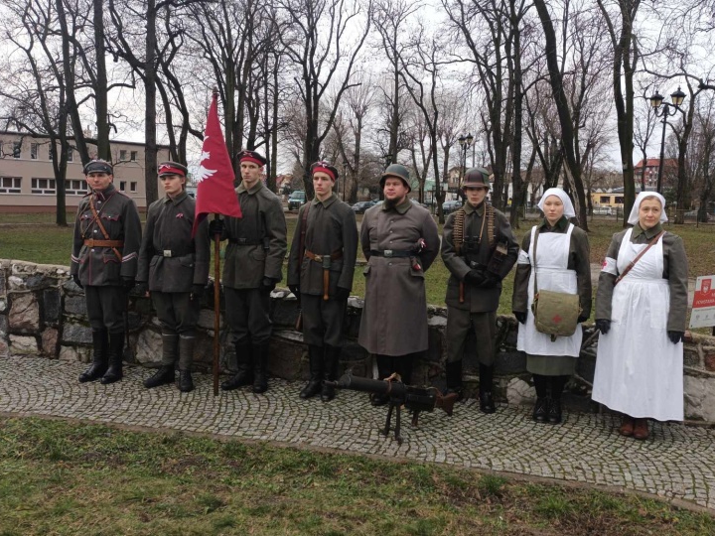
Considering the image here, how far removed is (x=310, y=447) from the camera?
13.3 feet

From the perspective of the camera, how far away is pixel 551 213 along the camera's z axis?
4.51 m

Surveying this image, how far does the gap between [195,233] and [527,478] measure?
3.24 meters

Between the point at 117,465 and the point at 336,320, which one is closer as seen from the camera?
the point at 117,465

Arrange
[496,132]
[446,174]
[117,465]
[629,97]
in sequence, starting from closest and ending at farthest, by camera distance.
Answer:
1. [117,465]
2. [629,97]
3. [496,132]
4. [446,174]

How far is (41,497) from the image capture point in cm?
329

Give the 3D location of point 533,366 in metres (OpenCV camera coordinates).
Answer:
(1.32, 0.74, 4.57)

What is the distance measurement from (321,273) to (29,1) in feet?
63.0

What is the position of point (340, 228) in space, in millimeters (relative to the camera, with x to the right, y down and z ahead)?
(-136, -316, 5011)

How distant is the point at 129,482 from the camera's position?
11.5ft

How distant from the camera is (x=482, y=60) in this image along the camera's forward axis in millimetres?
20775

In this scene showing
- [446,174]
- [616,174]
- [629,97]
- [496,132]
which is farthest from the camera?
[616,174]

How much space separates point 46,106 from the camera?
23644 mm

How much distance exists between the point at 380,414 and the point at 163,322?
6.83 ft

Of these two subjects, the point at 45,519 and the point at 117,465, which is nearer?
the point at 45,519

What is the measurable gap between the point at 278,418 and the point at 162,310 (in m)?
1.52

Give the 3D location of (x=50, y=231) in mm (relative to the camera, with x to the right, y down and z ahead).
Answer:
(-11211, -1327, 23457)

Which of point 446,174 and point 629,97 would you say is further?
point 446,174

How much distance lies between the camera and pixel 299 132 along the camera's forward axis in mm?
35023

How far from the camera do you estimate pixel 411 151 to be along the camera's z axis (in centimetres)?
4285

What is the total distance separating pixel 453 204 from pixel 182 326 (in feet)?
167

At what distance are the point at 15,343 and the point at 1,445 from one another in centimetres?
254

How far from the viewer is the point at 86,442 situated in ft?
13.5
